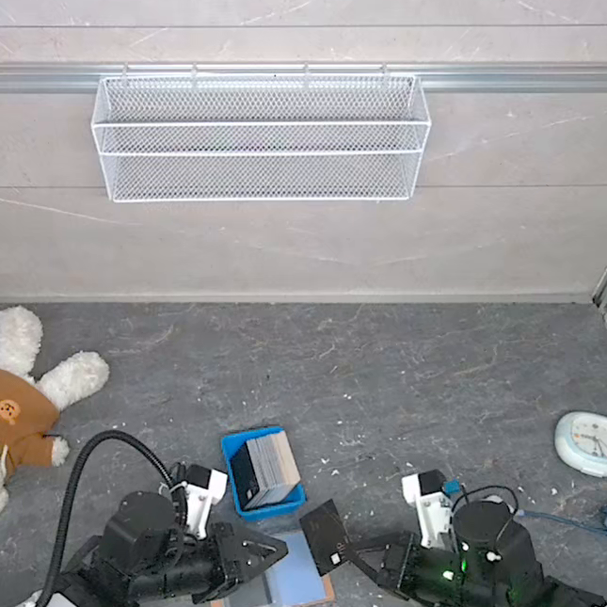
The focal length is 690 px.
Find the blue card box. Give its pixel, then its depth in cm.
(262, 462), 96.4 cm
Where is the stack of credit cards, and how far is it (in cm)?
(265, 469), 95.4 cm
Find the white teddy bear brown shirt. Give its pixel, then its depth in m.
(5, 417), 0.978 m
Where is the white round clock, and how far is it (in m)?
(591, 444), 1.011 m
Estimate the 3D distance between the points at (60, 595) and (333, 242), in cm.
76.2
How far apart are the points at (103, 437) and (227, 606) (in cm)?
29.3
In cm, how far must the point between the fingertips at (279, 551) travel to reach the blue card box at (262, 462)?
18.1
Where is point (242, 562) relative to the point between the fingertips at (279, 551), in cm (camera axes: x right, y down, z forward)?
-4.3, -0.5, -5.9
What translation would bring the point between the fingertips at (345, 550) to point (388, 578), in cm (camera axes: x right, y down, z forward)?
3.1, 0.3, -9.6
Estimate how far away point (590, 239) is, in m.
1.181
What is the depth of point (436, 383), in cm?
111.8
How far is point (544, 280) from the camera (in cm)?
125.3
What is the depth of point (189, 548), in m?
0.735
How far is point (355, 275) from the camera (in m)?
1.228
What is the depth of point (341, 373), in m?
1.131
